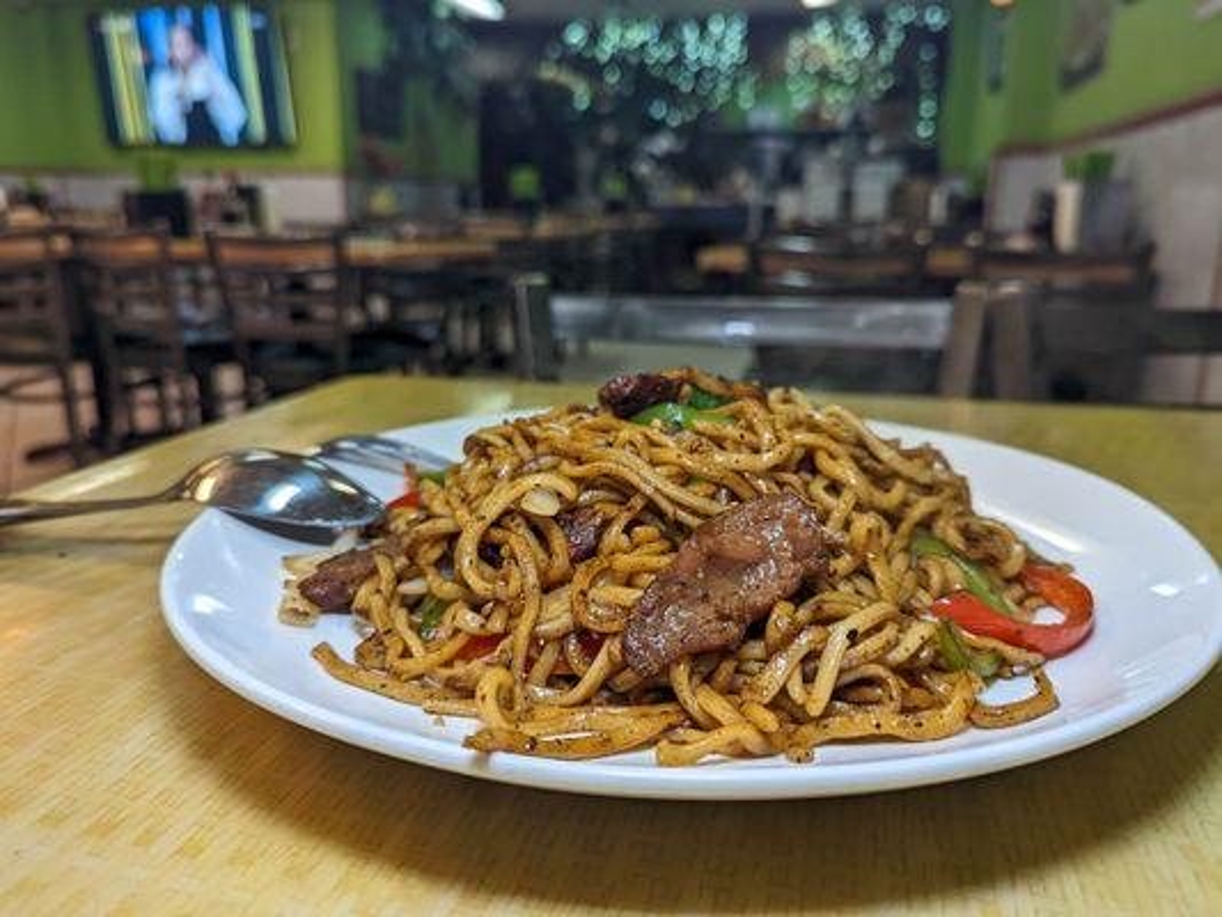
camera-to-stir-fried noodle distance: 35.4 cm.
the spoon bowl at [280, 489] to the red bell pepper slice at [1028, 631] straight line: 19.0 cm.
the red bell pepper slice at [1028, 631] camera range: 32.3 cm.
